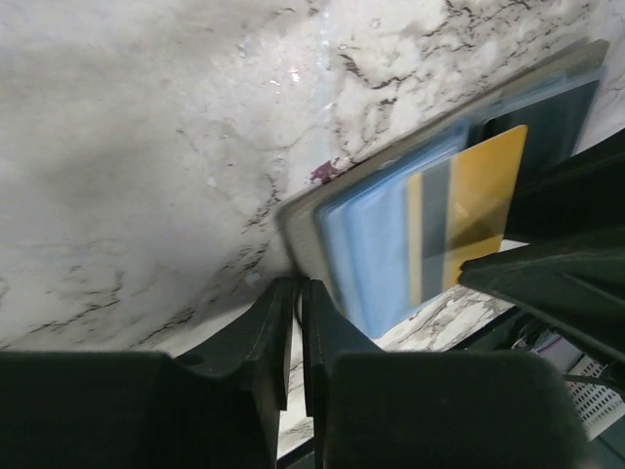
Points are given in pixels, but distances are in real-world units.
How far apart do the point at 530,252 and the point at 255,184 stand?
10.9 centimetres

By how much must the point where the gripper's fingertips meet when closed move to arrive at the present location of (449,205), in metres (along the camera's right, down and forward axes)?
(0.061, -0.033, 0.007)

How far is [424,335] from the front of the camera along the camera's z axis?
0.27 m

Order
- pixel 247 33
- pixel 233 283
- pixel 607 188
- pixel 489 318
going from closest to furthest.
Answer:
1. pixel 247 33
2. pixel 233 283
3. pixel 607 188
4. pixel 489 318

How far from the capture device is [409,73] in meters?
0.12

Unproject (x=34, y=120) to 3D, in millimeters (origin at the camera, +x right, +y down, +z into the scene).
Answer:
(-59, -25, 79)

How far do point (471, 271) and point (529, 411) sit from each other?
0.14m

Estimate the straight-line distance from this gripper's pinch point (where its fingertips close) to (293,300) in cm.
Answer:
0.8

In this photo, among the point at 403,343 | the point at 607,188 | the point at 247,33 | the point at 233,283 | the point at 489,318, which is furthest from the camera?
the point at 489,318

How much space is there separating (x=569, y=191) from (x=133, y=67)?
0.17 metres

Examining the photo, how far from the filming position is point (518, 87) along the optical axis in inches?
6.13

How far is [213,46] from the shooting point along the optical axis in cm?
8.9

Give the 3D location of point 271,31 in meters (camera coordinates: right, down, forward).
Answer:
(-0.011, -0.051, 0.094)

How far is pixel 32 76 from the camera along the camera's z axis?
0.245ft

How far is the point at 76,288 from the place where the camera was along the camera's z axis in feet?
0.35

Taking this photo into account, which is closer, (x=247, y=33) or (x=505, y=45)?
(x=247, y=33)

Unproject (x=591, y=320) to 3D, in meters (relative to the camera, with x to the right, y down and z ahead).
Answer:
(0.115, 0.034, 0.158)

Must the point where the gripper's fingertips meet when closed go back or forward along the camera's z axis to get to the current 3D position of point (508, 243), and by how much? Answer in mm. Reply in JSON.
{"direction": "forward", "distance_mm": 68}

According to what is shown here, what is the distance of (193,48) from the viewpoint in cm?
8.7

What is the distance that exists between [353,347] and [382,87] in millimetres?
84

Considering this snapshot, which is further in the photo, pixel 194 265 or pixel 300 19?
pixel 194 265

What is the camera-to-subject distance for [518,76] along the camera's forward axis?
0.16m

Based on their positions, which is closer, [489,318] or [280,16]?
[280,16]

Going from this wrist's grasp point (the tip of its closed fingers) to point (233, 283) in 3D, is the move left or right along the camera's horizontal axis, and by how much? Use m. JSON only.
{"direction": "left", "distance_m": 0.023}

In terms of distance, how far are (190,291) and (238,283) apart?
1.7 cm

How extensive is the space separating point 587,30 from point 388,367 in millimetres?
200

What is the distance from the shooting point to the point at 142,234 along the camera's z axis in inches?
4.21
